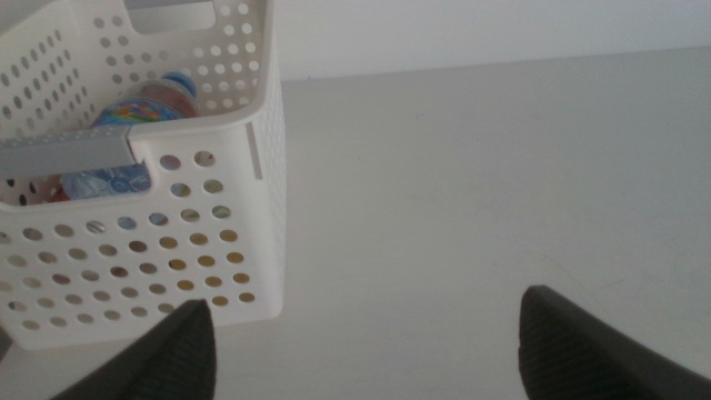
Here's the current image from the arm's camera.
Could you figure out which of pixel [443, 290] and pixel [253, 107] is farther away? Pixel [443, 290].
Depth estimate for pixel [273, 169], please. About 30.9 centimetres.
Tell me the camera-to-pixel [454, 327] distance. About 29.3 centimetres.
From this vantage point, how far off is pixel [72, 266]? About 26.7 centimetres.
